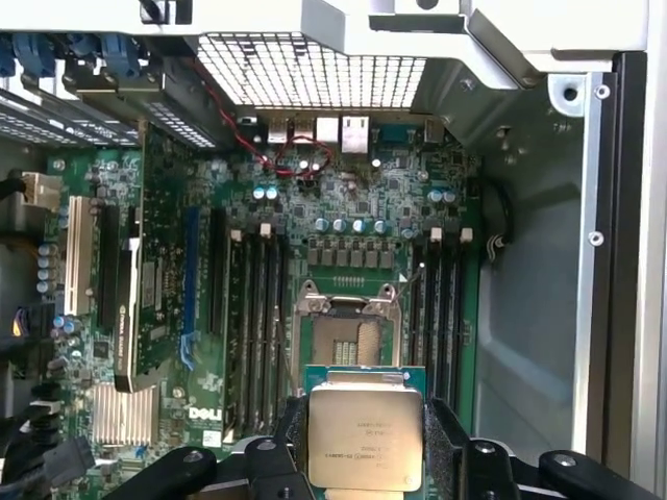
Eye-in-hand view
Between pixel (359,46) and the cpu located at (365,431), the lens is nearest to the cpu located at (365,431).
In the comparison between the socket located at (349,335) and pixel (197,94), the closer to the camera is pixel (197,94).
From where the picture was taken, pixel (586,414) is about one hundred thirty-eight millimetres away.
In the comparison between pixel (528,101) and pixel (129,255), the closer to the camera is pixel (528,101).
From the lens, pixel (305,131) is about two hundred eighty millimetres away.
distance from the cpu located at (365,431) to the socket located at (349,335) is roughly one hundred fifty-four millimetres
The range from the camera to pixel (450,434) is one hundred eleven millimetres.
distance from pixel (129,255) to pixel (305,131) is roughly one hundred thirty-eight millimetres
